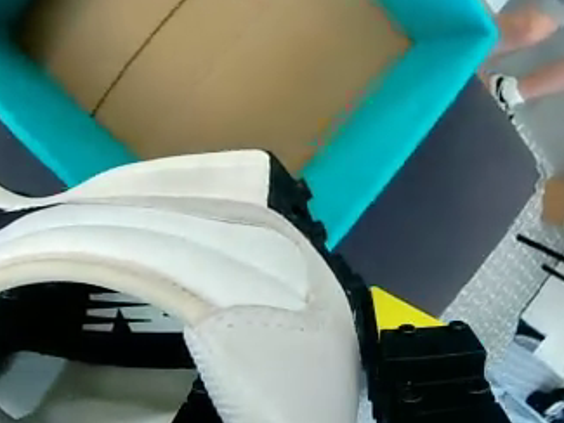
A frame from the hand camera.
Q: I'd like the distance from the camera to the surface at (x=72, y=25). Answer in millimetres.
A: around 290 mm
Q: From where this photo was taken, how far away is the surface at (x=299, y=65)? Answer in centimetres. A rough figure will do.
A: around 34 cm
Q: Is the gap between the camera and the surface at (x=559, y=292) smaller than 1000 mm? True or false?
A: false
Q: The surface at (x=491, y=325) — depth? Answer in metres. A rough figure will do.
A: around 1.70 m
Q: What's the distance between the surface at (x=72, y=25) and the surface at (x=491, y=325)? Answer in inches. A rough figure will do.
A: around 83 in
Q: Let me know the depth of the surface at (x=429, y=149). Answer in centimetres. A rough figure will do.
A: around 41 cm
